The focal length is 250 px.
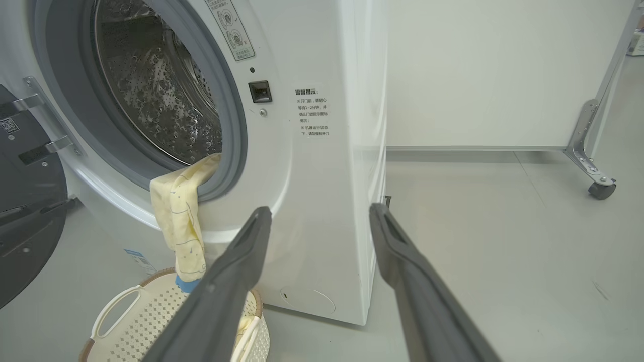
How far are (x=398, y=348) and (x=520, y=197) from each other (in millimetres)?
589

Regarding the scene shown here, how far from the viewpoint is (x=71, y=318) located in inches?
22.67

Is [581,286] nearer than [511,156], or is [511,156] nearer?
[581,286]

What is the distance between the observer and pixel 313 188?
11.57 inches

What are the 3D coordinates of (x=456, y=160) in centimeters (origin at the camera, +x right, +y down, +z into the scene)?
(49.8, -6.4, 92.0)

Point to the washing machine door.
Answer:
[30,221]

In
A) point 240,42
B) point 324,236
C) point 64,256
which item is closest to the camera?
point 240,42

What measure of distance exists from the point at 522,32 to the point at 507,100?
183mm

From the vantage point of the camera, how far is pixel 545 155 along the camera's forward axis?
0.87 metres

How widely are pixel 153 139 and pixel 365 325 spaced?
22.19 inches

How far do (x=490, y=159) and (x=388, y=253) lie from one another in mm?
1012

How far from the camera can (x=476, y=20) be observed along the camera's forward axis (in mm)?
621

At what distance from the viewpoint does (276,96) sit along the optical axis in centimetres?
25.8

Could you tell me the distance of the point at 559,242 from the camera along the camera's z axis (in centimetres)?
59.0

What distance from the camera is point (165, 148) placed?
49.2 cm

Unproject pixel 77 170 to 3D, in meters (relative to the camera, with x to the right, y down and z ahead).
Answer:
(-0.451, -0.013, 0.432)

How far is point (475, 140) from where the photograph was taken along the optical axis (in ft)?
2.66

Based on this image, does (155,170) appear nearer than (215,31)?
No
